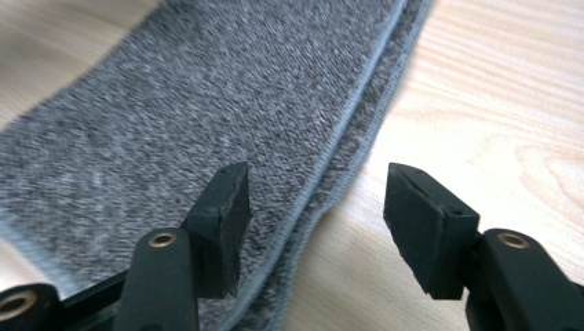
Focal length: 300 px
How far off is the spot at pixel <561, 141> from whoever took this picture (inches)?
5.5

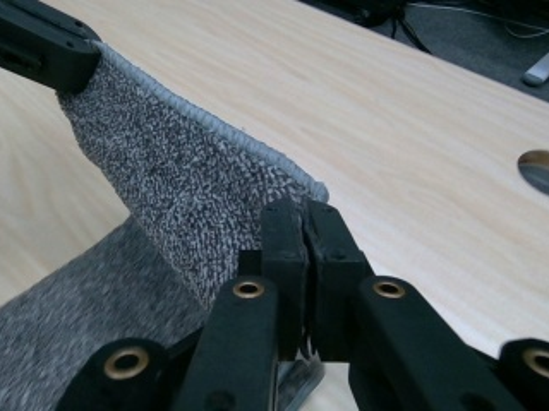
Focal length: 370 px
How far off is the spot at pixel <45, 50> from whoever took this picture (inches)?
5.4

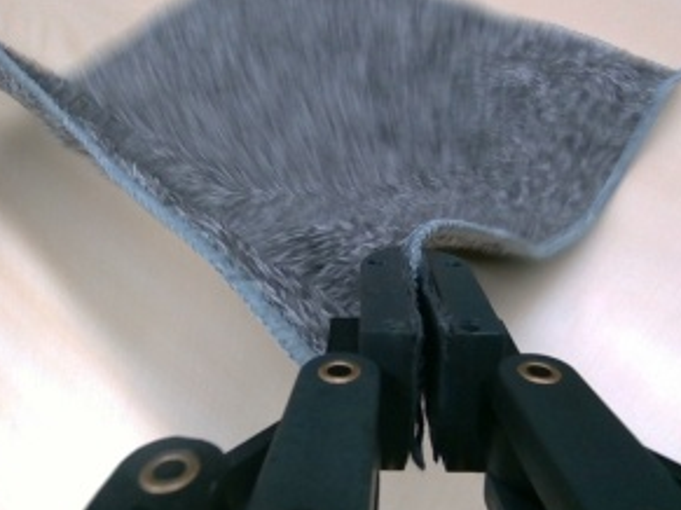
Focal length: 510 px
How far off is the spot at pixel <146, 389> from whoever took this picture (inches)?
7.5

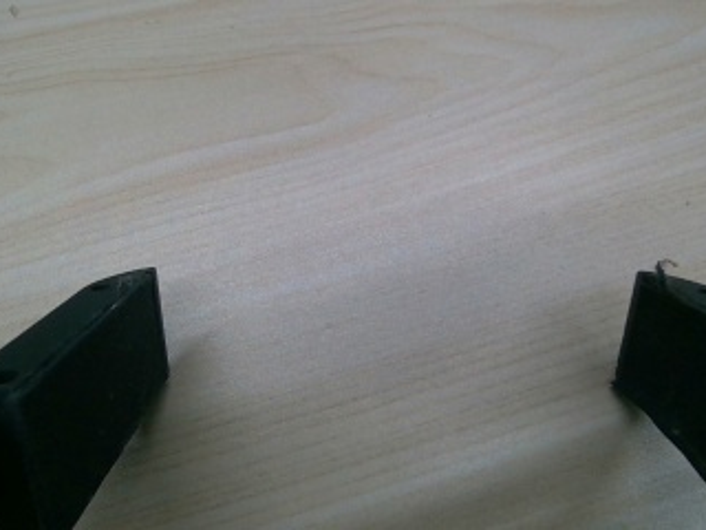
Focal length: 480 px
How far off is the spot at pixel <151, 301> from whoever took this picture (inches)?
3.2

